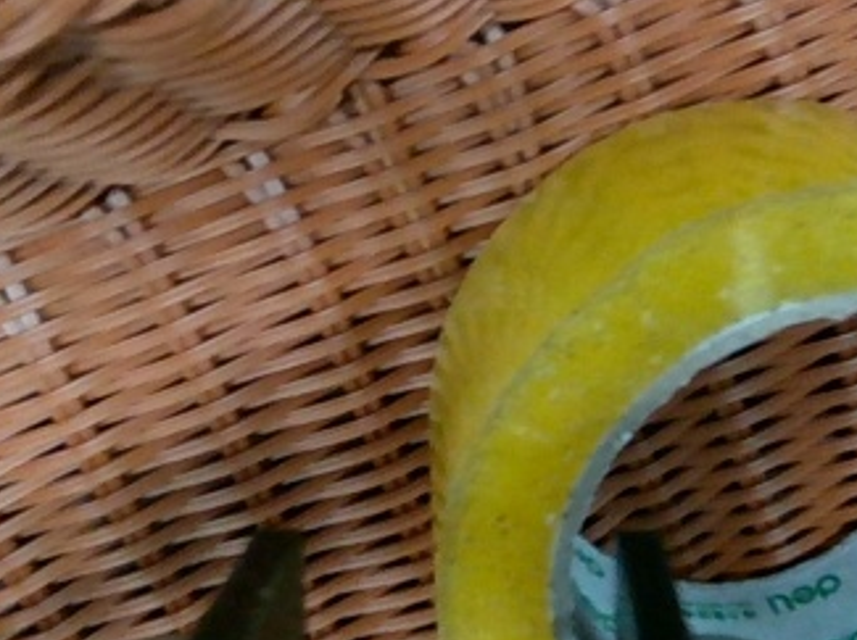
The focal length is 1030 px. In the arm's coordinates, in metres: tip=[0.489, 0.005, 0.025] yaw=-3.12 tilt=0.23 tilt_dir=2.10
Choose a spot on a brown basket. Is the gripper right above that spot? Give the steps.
Brown basket: pixel (85, 198)
Where the gripper would land: (455, 584)
Gap right in the picture ≈ -0.054 m
Gap up in the picture ≈ 0.063 m
Picture right, in the arm's axes = (cos(yaw), sin(yaw)) = (cos(-3.12), sin(-3.12)) = (-1.000, -0.022)
Picture up, in the arm's axes = (-sin(yaw), cos(yaw)) = (0.022, -1.000)
Move = gap right · picture right + gap up · picture up = -0.054 · (-1.000, -0.022) + 0.063 · (0.022, -1.000) = (0.055, -0.062) m
New position = tip + move = (0.489, 0.005) + (0.055, -0.062) = (0.544, -0.057) m
Distance to move = √(0.055² + (-0.062)²) = 0.083 m
Lined up (within 0.02 m)? 0.083 ≥ 0.02, so no
